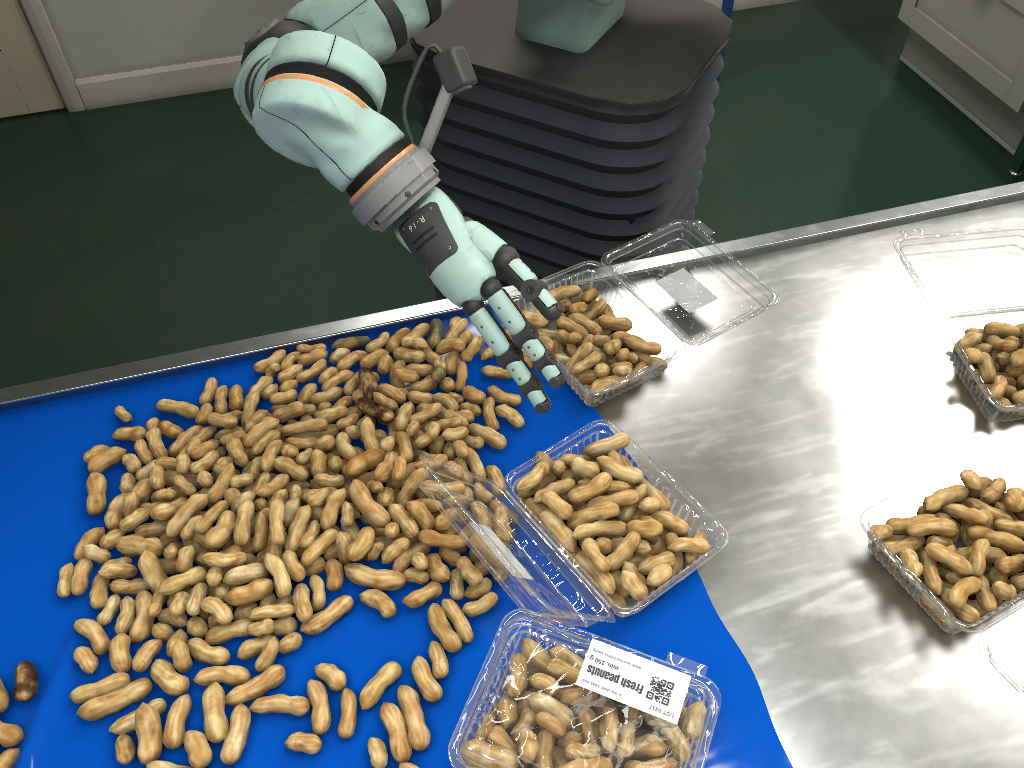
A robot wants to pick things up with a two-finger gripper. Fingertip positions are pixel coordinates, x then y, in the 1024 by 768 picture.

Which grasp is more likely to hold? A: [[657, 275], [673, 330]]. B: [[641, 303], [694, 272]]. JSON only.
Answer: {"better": "B", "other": "slips"}

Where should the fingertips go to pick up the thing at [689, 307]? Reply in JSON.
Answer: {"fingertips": [[654, 283], [699, 325]]}

